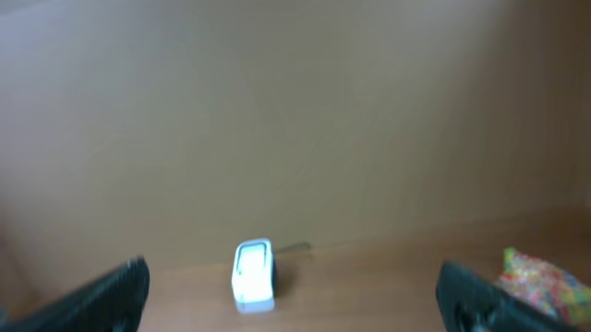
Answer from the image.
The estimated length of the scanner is 17 cm.
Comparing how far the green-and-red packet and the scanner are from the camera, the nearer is the green-and-red packet.
